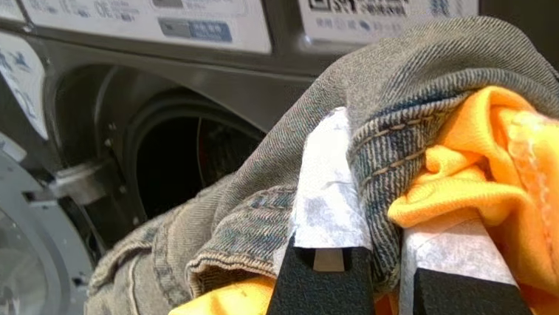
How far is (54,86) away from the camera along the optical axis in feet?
1.698

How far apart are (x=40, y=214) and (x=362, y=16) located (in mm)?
568

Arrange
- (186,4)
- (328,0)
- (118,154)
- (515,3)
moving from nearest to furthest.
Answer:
(515,3), (328,0), (186,4), (118,154)

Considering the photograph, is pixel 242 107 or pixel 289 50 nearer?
pixel 289 50

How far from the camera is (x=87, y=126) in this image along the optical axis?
25.14 inches

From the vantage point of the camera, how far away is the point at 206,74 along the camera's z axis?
1.124 ft

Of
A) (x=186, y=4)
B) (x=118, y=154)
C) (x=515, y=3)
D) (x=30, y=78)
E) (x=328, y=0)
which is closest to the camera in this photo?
(x=515, y=3)

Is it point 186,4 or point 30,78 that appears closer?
point 186,4

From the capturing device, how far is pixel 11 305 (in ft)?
2.394

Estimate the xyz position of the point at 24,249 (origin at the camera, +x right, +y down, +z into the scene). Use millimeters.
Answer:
(-347, 125, 698)

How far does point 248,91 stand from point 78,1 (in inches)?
6.53

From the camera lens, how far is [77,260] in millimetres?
701

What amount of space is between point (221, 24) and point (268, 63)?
0.038m

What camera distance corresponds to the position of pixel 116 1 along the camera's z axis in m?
0.354

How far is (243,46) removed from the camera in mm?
301

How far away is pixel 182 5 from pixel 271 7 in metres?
0.071

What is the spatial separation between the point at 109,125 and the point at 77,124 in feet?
0.119

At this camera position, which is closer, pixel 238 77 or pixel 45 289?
pixel 238 77

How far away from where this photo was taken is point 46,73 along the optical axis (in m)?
0.508

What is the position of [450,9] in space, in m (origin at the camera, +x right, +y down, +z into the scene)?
(0.080, -0.070, 0.214)

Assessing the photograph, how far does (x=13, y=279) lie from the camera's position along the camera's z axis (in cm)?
71.8

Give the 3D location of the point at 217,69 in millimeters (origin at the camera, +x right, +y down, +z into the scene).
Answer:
(-42, -61, 331)

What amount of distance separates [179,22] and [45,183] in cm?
41.2
